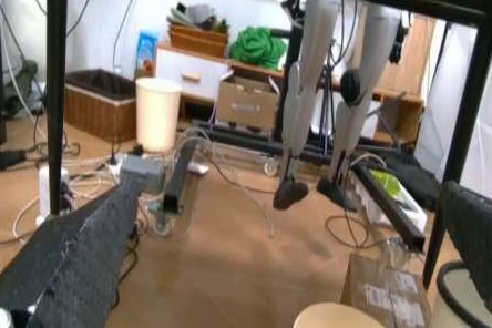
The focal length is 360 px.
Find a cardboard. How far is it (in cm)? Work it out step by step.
Pixel: (248, 102)
Endpoints: (218, 96), (275, 109)
Size in the image = √((275 - 218)² + (109 - 96)²) = 58 px
Real size ≈ 34.4 cm
Distance from the camera = focal length · real size / size in the image = 360 · 34.4 / 58 = 213.5 cm
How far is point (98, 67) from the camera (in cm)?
256.2
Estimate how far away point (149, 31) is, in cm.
251.7
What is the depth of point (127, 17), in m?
2.49
